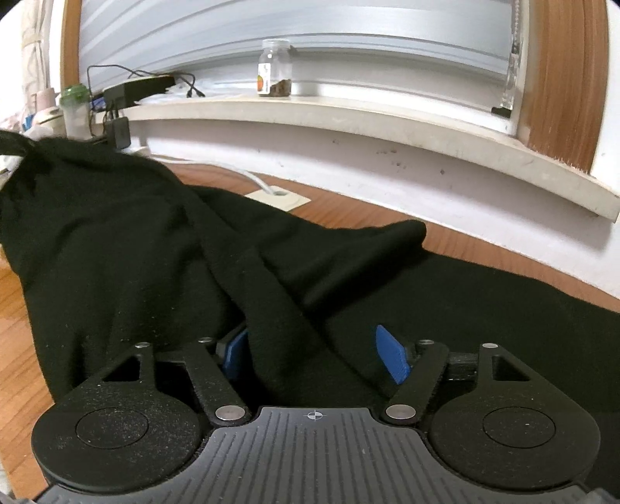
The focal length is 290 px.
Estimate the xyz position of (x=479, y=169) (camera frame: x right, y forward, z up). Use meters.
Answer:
(0.167, 0.251, 0.091)

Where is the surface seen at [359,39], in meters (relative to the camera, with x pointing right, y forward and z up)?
(0.056, 0.288, 0.282)

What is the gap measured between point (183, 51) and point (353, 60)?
14.05 inches

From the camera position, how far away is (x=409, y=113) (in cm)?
26.8

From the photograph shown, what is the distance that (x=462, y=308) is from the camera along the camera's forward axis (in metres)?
0.166

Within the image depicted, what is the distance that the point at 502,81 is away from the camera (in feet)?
0.762

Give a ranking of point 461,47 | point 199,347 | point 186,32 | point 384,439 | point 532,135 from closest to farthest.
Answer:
point 384,439 < point 199,347 < point 532,135 < point 461,47 < point 186,32

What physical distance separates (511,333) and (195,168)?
0.460m

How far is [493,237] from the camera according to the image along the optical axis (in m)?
0.272

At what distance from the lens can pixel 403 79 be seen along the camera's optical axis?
316mm

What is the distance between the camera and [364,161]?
1.032 feet

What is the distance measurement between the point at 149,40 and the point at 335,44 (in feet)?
1.609

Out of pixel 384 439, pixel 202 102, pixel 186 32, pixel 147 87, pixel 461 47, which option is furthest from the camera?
pixel 147 87

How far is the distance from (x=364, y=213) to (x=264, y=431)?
0.279 metres

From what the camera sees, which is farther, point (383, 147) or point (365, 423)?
point (383, 147)

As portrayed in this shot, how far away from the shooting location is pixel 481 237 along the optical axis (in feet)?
0.918

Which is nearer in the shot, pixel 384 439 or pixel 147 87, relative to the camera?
pixel 384 439

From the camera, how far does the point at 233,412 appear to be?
5.6 centimetres

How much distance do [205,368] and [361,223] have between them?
23.9 centimetres

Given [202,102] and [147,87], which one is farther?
[147,87]

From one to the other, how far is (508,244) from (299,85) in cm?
36.7

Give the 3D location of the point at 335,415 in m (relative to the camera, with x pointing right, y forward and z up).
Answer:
(0.004, 0.057, -0.035)

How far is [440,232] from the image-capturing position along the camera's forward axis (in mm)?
285
